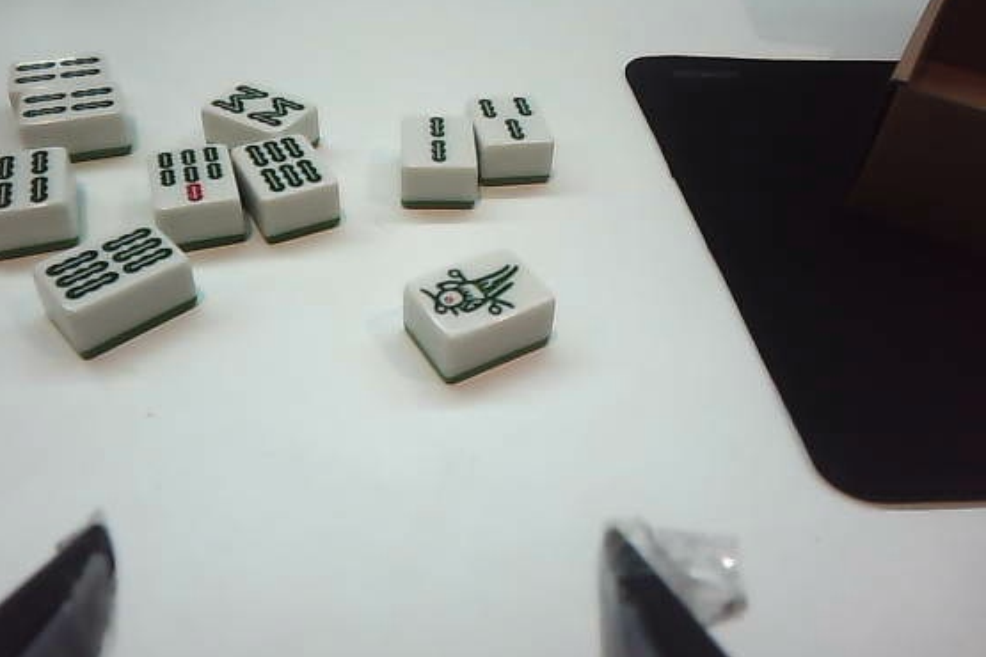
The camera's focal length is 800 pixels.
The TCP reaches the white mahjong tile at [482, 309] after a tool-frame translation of 24 mm right, 72 mm down and 158 mm forward.
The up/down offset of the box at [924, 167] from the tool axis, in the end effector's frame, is 54 mm down.
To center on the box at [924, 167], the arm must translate right.
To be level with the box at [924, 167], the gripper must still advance 234 mm.
